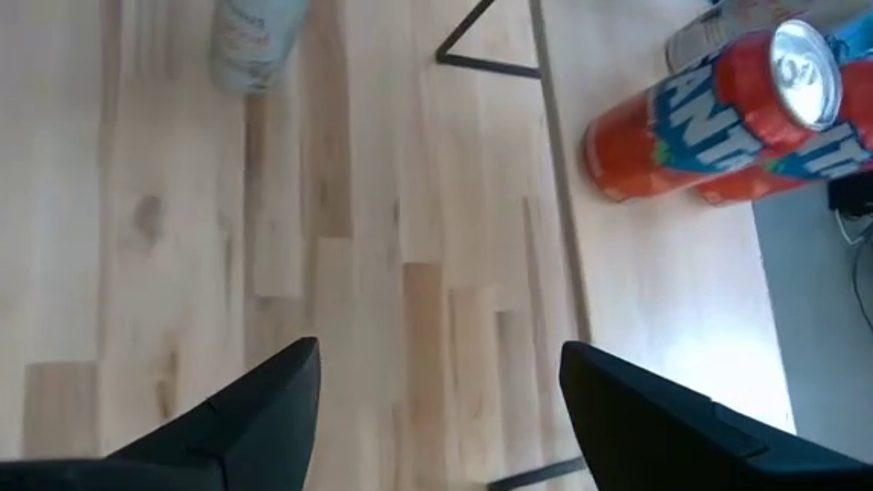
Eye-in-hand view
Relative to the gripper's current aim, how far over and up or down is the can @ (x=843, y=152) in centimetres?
24.6 cm right, then 2.1 cm up
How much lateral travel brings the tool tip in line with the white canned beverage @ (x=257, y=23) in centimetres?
10.7 cm left
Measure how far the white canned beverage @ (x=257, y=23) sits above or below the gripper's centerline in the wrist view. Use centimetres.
9.6 cm up
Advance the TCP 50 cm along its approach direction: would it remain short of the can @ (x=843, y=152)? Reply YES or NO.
NO
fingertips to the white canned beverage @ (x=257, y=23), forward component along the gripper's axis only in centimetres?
25.6 cm
